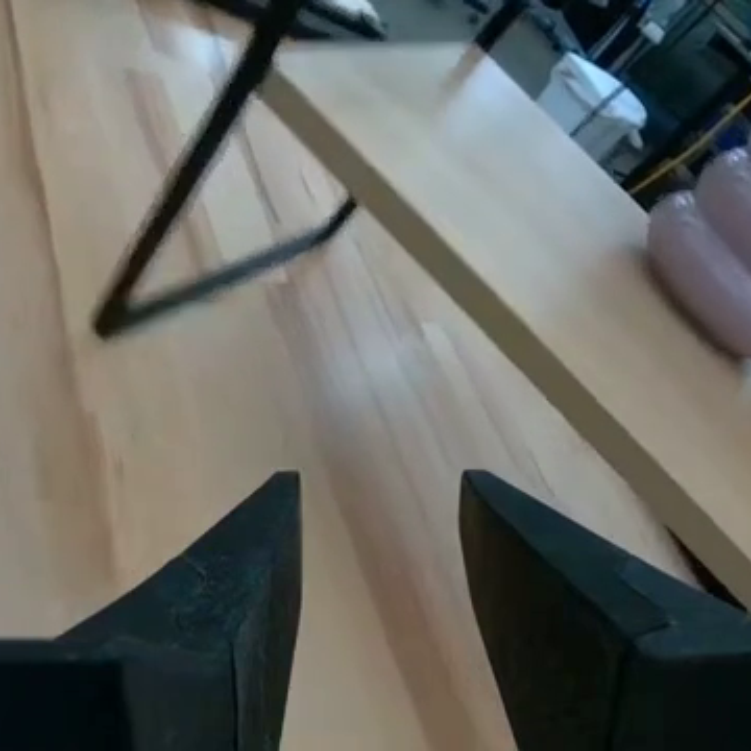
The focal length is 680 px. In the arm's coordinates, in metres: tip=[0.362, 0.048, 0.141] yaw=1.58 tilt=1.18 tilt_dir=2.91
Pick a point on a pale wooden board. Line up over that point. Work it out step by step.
Pale wooden board: pixel (493, 199)
Going straight down, the gripper lands at: (104, 738)
Offset right in the picture ≈ 0.064 m
Offset up in the picture ≈ 0.153 m
Picture right, in the arm's axes = (cos(yaw), sin(yaw)) = (cos(1.58), sin(1.58)) = (-0.009, 1.000)
Picture up, in the arm's axes = (-sin(yaw), cos(yaw)) = (-1.000, -0.009)
Move = offset right × picture right + offset up × picture up = 0.064 × (-0.009, 1.000) + 0.153 × (-1.000, -0.009) = (-0.154, 0.063) m
Target = tip + move = (0.362, 0.048) + (-0.154, 0.063) = (0.208, 0.111) m
Distance to move = √((-0.154)² + 0.063²) = 0.166 m
Lined up already (within 0.02 m)? 0.166 ≥ 0.02, so no
